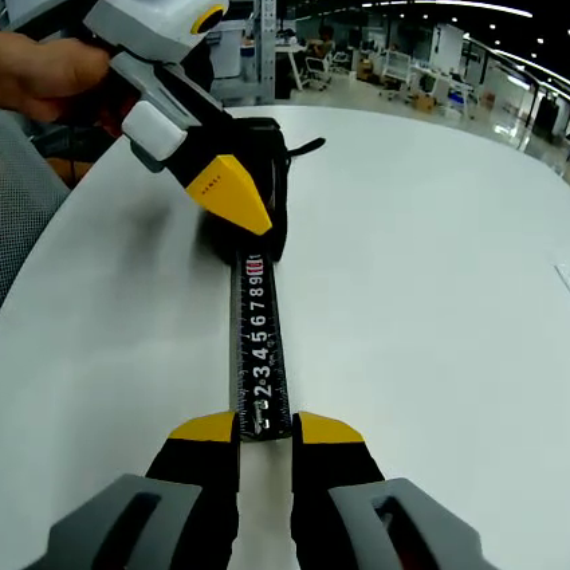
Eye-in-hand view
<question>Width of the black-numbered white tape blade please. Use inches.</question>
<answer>0.8 inches.</answer>
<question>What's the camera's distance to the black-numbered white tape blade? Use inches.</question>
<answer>4.6 inches.</answer>
